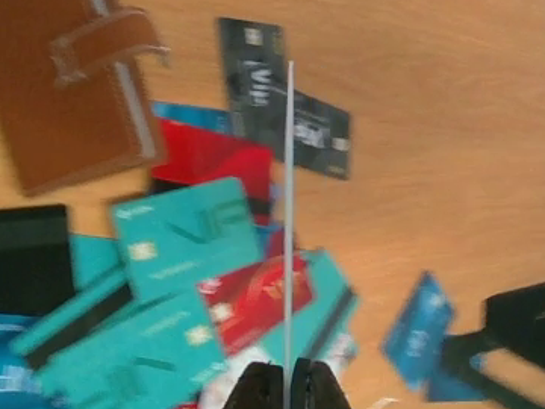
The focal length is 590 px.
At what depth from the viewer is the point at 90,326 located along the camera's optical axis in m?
0.304

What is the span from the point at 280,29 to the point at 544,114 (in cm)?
37.9

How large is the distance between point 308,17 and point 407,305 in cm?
23.4

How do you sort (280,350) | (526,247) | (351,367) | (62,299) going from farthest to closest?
(526,247)
(351,367)
(280,350)
(62,299)

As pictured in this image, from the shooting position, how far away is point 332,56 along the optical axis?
0.442m

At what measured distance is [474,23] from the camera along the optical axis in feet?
1.888

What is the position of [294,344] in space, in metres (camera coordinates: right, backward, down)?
(0.014, -0.385, 0.090)

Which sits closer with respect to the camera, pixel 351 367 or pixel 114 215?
pixel 114 215

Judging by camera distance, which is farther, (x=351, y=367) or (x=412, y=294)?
(x=412, y=294)

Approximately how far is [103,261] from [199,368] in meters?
0.080

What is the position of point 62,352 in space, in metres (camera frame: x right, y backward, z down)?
(-0.103, -0.294, 0.072)

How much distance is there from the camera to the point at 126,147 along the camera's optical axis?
0.262m

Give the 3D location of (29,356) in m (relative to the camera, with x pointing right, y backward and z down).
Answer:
(-0.116, -0.286, 0.072)

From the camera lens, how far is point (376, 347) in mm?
441

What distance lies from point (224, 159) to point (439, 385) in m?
0.267

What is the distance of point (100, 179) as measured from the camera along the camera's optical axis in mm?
319

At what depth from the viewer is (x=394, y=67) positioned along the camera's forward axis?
19.20 inches

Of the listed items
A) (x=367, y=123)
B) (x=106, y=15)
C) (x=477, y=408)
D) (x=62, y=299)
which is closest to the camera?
(x=106, y=15)

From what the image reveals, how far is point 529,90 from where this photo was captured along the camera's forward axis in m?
0.631

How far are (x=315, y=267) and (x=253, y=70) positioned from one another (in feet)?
0.454

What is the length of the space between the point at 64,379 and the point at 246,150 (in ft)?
0.557

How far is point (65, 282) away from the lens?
11.84 inches

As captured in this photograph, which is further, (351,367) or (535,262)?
(535,262)
